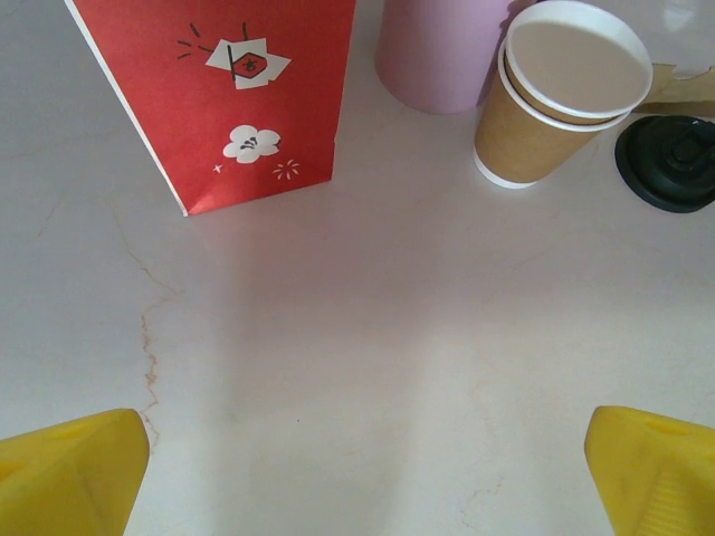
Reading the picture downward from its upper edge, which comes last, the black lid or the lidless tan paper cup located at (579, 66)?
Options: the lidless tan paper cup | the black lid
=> the black lid
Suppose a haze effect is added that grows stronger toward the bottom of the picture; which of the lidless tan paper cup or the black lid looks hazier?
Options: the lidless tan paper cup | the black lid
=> the black lid
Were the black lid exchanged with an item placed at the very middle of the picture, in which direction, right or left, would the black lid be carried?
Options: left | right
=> left
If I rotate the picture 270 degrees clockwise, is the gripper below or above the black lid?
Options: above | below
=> below
